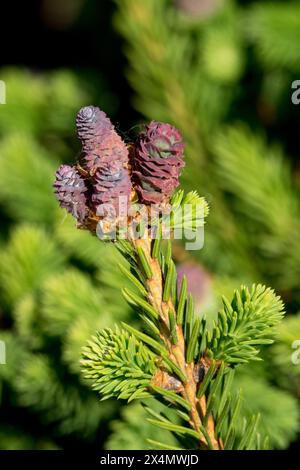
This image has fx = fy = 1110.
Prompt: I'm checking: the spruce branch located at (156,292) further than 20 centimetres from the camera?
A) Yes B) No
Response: A

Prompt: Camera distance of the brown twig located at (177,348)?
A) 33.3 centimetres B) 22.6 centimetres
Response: A

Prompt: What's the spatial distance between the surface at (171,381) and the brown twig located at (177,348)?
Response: 1.0 centimetres

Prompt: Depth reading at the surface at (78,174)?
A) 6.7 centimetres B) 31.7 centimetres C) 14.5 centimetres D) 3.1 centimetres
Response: B

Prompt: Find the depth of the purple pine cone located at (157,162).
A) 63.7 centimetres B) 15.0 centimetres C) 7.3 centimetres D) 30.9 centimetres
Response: D

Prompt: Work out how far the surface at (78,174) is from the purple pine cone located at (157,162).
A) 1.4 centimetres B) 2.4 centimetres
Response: B

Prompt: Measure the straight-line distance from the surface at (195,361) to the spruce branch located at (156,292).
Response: 2.7 centimetres

